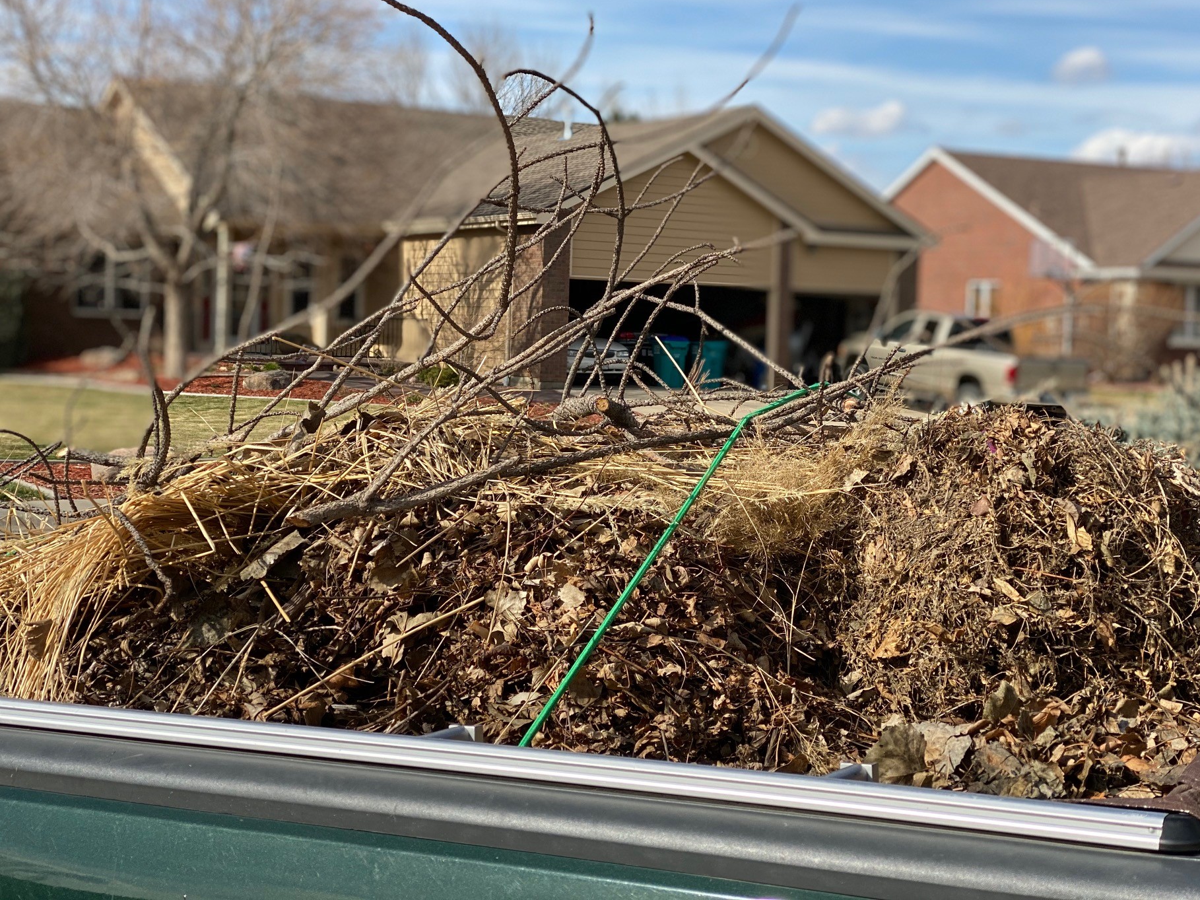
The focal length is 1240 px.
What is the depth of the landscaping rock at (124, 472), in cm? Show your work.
Endpoints: (90, 464), (150, 459)
Physical size ≈ 14.6 cm
Size in pixels = √((150 − 90)² + (464 − 459)²) = 60 px
Depth = focal length × physical size ÷ size in pixels = 1240 × 14.6 ÷ 60 = 301.7 cm
